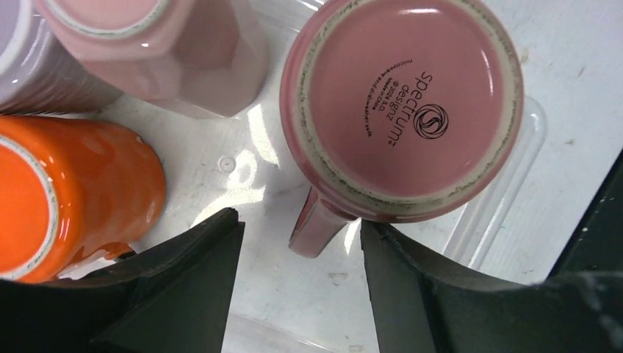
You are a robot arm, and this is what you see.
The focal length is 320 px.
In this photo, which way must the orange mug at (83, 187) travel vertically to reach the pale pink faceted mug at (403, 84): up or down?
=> Up
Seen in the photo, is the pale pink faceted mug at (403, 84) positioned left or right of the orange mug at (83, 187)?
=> Right
